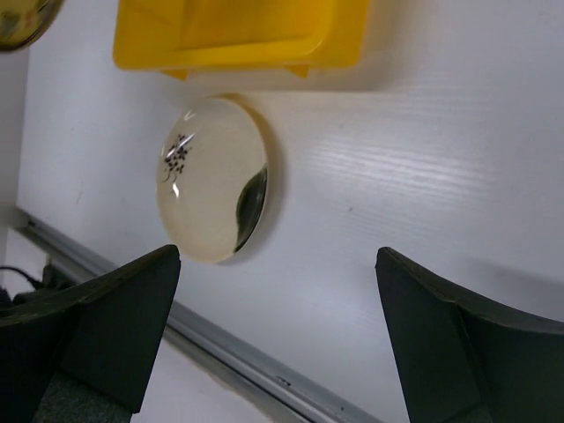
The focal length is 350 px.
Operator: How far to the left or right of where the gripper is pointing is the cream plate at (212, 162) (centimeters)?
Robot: Left 6.9 cm.
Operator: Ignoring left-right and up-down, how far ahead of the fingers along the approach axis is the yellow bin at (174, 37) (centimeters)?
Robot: 28.2 cm.
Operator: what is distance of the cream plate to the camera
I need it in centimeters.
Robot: 33.2 cm.
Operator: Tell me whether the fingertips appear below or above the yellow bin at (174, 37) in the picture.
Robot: Below.
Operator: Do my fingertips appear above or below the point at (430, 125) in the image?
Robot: Below.
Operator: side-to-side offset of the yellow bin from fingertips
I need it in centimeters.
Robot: Left 11.5 cm.
